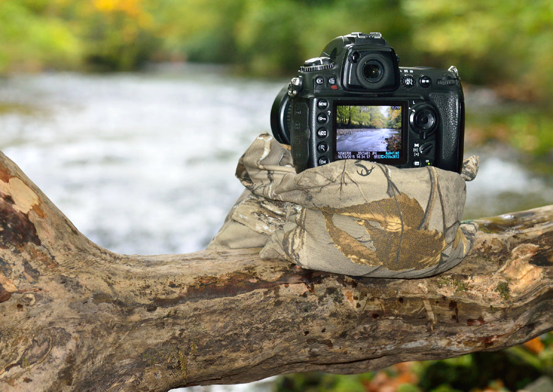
Checking: how far is the camera bean bag from my camera right now? Answer in m. Answer in a sentence. Judging by eye, the camera bean bag is 0.717 meters from the camera.
Say the depth of the lcd screen. Answer in m. Answer in a sentence. The z-distance from the camera to the lcd screen is 0.730 meters.
How distant is the camera bean bag at (350,215) from the black camera at (370,109)? Answer in m. Answer in a sentence. The 3D distance between the black camera at (370,109) and the camera bean bag at (350,215) comes to 0.092 meters.
How far from the camera would you say the camera grip is? Answer in m. Answer in a sentence. From the lens, the camera grip is about 0.753 meters away.
Tell me the distance from the viewpoint to the black camera at (370,109). Answer in m. Answer in a sentence. The camera is separated from the black camera at (370,109) by 0.727 meters.
What is the true 3D distance from the camera grip at (449,121) to the lcd screen at (370,132)? Answer in m. Answer in a sentence. The lcd screen at (370,132) lies at a distance from the camera grip at (449,121) of about 0.076 meters.
How far away does pixel (300,142) sit from the point where this was shot? Answer in m. Tell me briefly. The camera is separated from pixel (300,142) by 0.734 meters.
